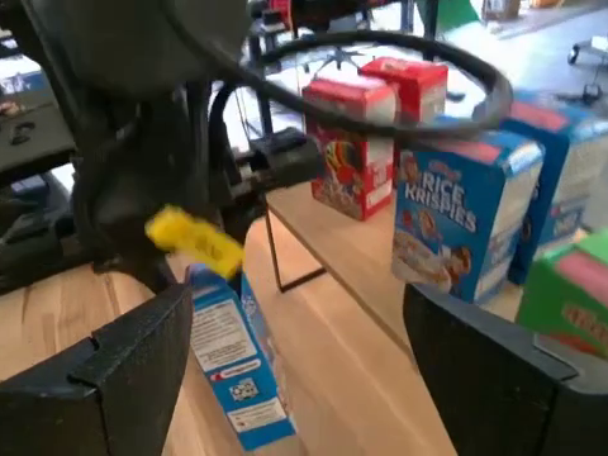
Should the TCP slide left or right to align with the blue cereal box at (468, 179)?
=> right
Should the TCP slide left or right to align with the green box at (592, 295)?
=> right
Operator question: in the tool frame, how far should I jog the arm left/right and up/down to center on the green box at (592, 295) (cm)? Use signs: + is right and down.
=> [11.1, 2.1]
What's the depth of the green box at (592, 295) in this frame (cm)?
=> 15.1
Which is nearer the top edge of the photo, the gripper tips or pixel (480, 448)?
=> the gripper tips
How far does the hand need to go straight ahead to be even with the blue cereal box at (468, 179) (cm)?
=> 14.2
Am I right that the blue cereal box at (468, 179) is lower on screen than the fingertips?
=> no
